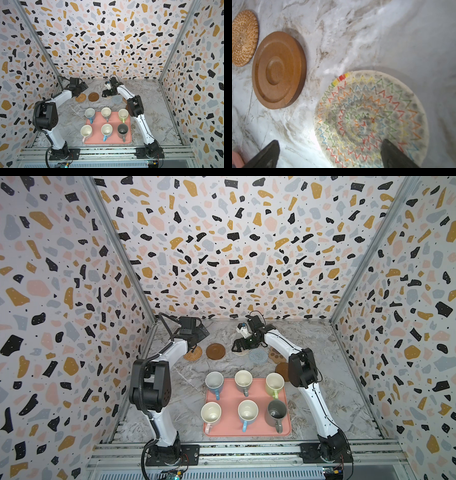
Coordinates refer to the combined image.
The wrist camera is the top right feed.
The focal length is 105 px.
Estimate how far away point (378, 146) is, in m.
0.096
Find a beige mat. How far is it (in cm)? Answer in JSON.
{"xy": [370, 123], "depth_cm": 10.0}
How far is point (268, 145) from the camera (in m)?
0.084
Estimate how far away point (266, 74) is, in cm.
17.0
